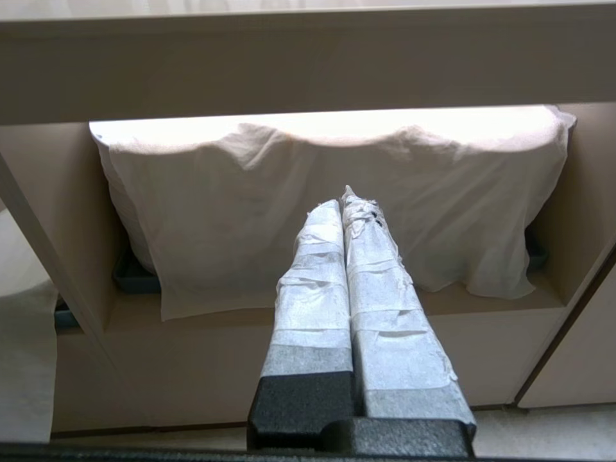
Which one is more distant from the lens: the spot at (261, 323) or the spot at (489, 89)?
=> It's the spot at (261, 323).
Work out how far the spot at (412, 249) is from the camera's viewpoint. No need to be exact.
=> Its depth is about 733 millimetres.
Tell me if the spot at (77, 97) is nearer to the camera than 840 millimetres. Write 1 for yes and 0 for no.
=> 1
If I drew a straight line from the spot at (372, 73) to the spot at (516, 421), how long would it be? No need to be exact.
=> 918 millimetres or so.
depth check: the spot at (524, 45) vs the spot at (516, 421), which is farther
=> The spot at (516, 421) is more distant.
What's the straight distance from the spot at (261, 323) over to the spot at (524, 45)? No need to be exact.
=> About 552 millimetres apart.
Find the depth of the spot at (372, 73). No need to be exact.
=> Roughly 428 millimetres.
